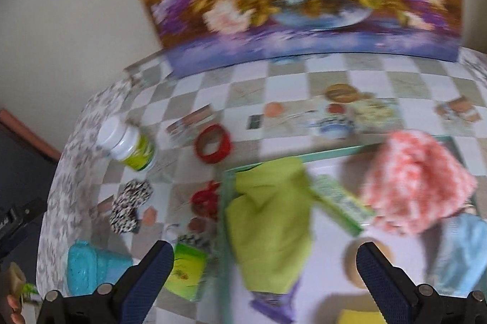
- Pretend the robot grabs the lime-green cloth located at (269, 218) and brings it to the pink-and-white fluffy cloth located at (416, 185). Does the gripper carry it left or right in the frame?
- Right
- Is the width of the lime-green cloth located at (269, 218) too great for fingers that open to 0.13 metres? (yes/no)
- No
